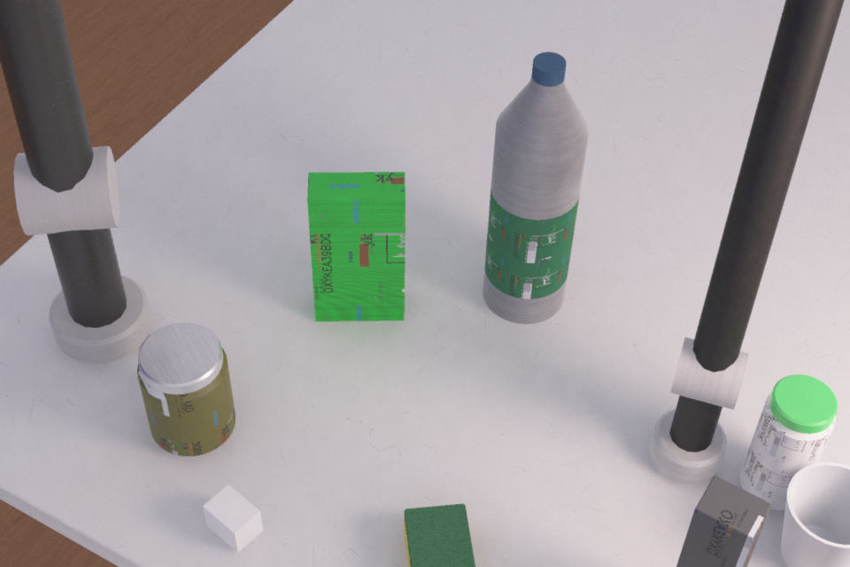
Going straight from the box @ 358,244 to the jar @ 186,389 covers 228 mm.
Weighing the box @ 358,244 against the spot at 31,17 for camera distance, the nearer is the spot at 31,17.
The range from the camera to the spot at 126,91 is 2985 mm.
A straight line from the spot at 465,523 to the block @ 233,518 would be 208 mm long.
